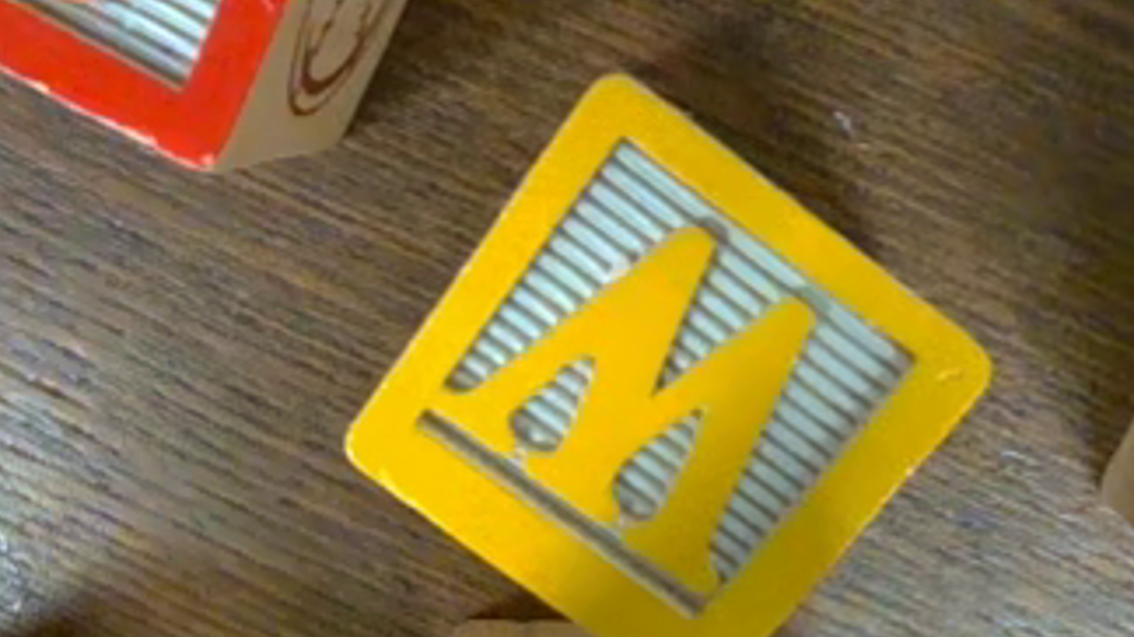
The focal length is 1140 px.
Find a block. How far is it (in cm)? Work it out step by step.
Position in the image: (670, 397)
Edges: (475, 256), (850, 538)
Apparent size = √((850 − 475)² + (538 − 256)²) = 469 px
Real size ≈ 2.9 cm
Depth = focal length × real size ÷ apparent size = 1140 × 2.9 ÷ 469 = 7.0 cm
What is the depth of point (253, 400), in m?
0.11
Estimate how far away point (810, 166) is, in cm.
9.5
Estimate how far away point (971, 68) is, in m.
0.09
